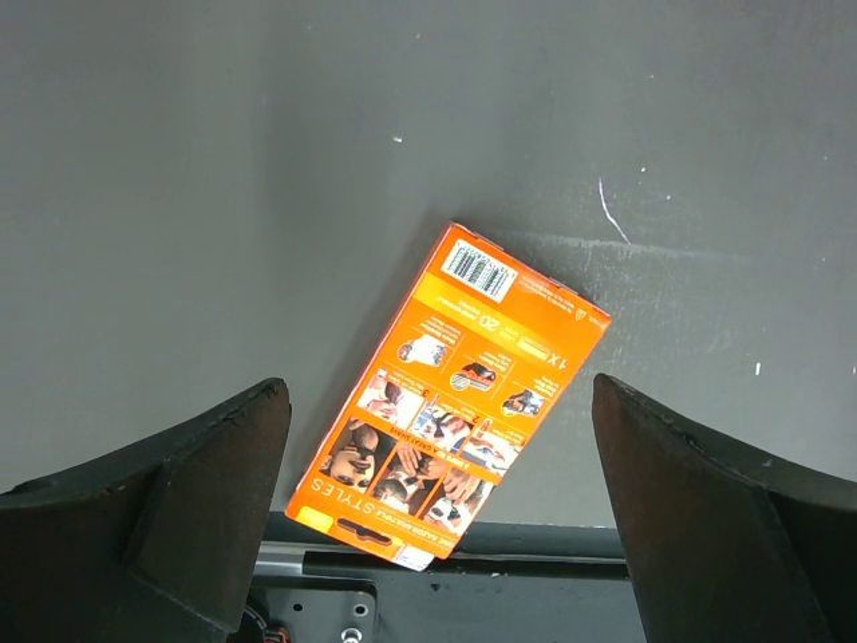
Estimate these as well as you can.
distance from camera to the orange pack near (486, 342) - 0.27 meters.
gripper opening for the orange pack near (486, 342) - 0.10 meters.
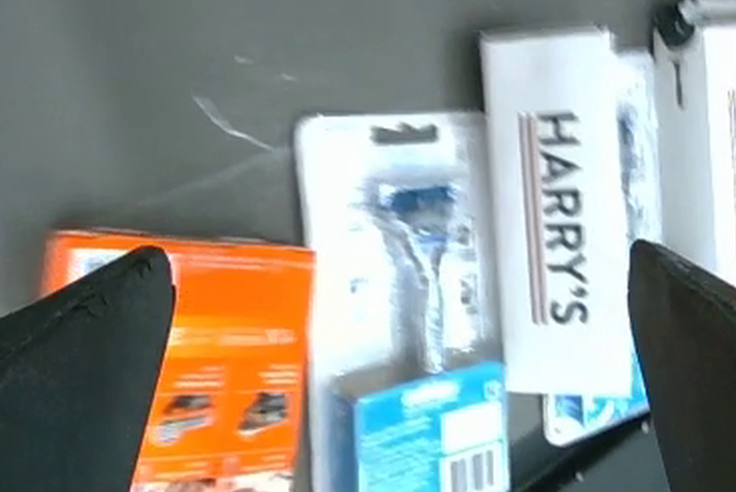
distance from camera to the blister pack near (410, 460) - 0.34 meters.
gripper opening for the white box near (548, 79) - 0.06 meters.
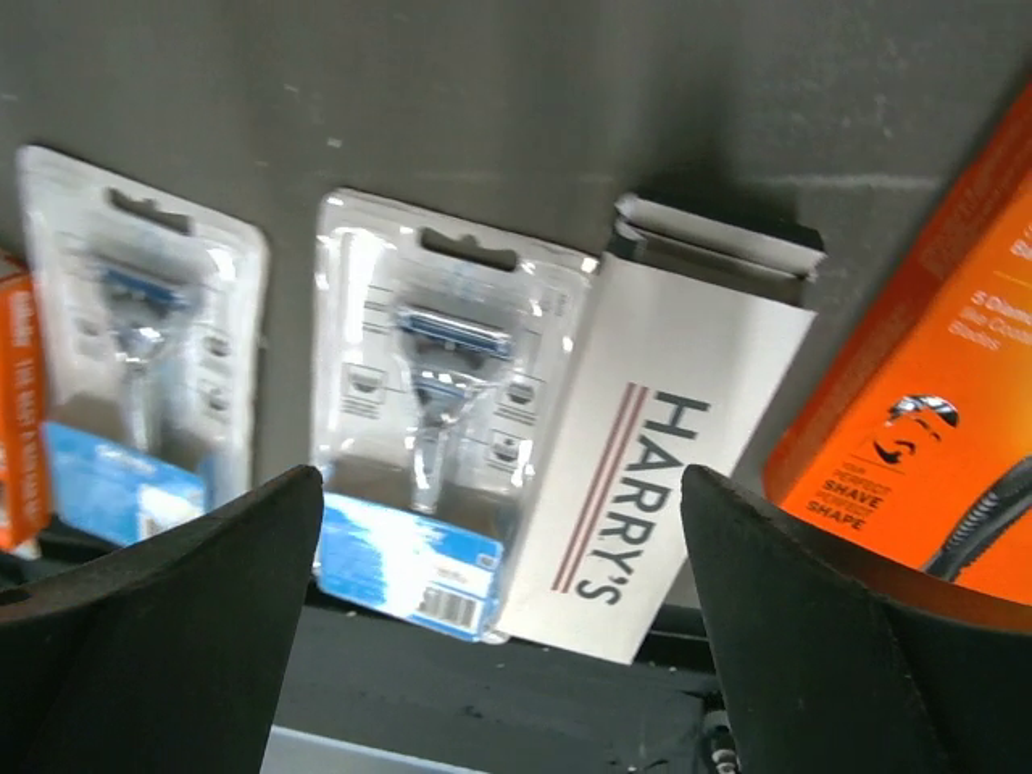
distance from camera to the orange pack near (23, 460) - 0.31 meters.
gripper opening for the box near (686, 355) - 0.06 meters.
